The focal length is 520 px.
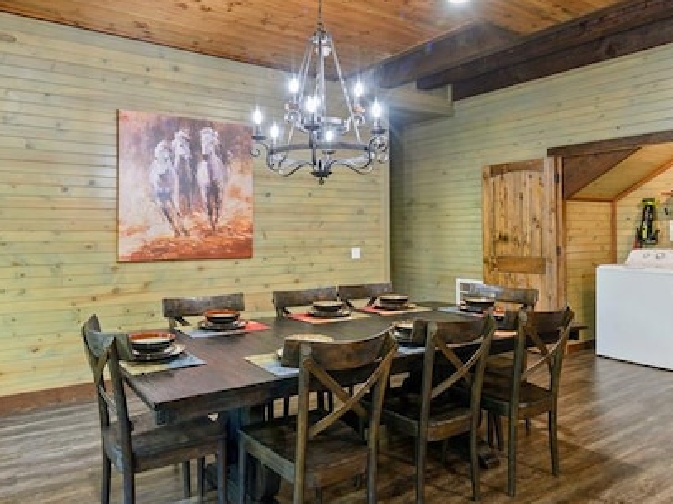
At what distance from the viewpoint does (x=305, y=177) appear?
5270mm

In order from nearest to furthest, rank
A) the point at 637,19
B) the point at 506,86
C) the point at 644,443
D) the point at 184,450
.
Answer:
the point at 184,450, the point at 644,443, the point at 637,19, the point at 506,86

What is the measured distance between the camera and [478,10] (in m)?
4.08

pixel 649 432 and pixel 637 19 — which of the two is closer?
pixel 649 432

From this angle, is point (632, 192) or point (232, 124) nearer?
point (232, 124)

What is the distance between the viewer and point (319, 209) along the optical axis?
544cm

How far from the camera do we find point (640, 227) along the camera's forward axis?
6.45m

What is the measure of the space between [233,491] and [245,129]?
3.31m

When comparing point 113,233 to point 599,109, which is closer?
point 113,233

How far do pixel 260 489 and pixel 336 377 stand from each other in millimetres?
658

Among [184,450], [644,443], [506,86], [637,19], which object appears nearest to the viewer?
[184,450]

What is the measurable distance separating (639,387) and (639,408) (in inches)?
25.2

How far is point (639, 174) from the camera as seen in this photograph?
6232 mm

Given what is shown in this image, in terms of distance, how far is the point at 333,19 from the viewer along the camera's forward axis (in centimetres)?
405

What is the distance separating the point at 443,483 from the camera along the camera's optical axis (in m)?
2.88

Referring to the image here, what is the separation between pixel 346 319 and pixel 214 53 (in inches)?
112

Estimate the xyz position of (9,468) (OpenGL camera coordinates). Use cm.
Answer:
(-187, -124, -280)

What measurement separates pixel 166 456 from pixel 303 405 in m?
0.64

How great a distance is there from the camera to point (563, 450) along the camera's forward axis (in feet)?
11.0

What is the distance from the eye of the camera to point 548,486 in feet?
9.48

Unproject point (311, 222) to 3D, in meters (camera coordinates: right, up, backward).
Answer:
(-0.28, 0.31, -5.38)

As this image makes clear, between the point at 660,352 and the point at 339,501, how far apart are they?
13.5ft

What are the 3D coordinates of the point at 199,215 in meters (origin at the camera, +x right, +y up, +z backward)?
(-1.24, 0.33, -4.56)
